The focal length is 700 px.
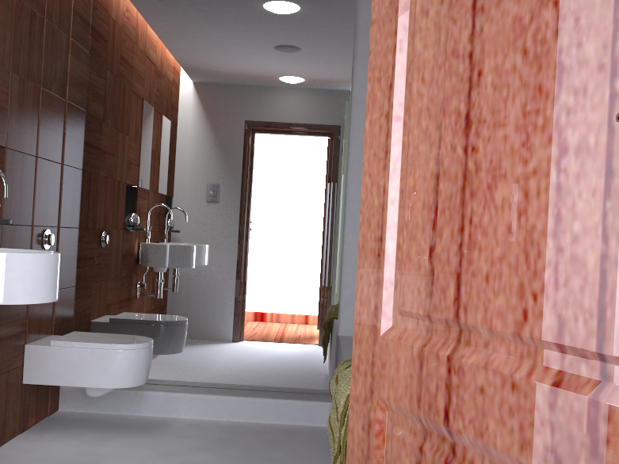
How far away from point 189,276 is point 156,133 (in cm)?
80

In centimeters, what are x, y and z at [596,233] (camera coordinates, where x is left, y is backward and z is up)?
(-28, -69, 0)

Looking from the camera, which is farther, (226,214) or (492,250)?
(226,214)

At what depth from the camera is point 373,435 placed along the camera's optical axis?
3.44 feet

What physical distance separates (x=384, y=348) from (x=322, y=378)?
9.29ft

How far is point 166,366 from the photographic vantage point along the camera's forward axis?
3.81 metres

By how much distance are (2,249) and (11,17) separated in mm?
995

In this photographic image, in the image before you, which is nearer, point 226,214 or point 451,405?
point 451,405

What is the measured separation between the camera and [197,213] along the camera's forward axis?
3.81 m

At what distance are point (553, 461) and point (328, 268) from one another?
309 cm

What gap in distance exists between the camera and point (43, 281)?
233cm

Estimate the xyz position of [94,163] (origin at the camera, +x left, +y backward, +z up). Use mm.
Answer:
(1170, -3819, 373)

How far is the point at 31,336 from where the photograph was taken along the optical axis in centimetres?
325

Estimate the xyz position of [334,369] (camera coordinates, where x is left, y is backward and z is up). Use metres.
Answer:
(-0.13, -3.80, -0.74)

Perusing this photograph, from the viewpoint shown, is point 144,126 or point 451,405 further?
point 144,126

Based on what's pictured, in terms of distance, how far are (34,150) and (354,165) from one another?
163 cm

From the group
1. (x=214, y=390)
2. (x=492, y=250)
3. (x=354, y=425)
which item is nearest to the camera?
(x=492, y=250)

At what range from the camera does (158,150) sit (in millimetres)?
3817

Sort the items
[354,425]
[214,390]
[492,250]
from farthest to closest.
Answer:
[214,390]
[354,425]
[492,250]

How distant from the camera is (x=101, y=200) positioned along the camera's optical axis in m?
3.82

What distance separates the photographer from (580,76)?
0.72m

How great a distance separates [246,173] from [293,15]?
90cm

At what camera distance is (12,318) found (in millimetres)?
3042
